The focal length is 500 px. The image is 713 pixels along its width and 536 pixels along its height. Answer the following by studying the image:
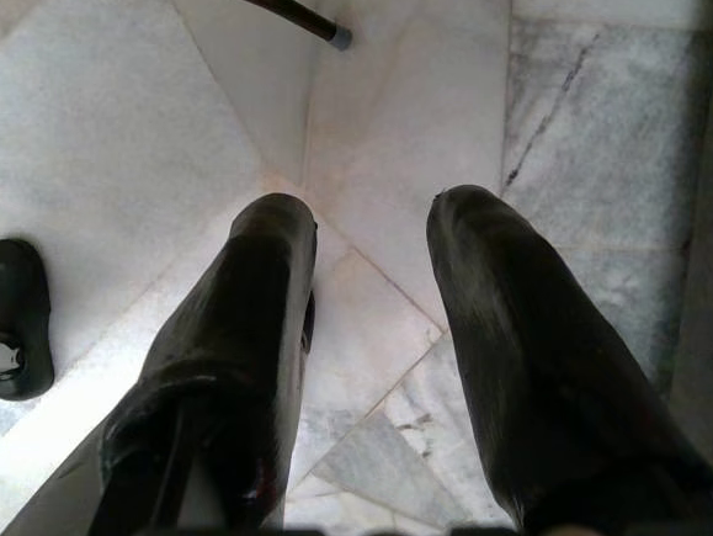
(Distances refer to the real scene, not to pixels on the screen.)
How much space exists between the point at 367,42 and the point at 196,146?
0.830ft

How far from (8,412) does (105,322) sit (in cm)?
17.2

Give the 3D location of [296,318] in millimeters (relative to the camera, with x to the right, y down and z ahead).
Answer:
(-10, 8, 80)

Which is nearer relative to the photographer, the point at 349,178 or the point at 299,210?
the point at 299,210

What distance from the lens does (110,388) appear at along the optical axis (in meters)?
0.646

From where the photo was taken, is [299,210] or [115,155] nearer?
[299,210]

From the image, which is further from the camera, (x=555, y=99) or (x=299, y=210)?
(x=555, y=99)

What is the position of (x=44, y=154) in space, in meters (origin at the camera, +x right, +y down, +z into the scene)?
(-0.390, -0.142, 0.613)

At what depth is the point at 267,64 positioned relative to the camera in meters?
0.615

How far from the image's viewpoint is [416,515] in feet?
2.250

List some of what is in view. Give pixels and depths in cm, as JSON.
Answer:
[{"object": "tiled floor", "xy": [108, 138], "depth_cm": 61.4}]

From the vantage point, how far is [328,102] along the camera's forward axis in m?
0.625

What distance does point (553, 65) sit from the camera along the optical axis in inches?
25.39

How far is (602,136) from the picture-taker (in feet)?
2.159

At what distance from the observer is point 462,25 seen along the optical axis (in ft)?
2.066

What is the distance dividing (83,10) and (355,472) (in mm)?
685

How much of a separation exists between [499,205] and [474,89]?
0.607 metres

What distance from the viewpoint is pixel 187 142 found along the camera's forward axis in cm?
62.0
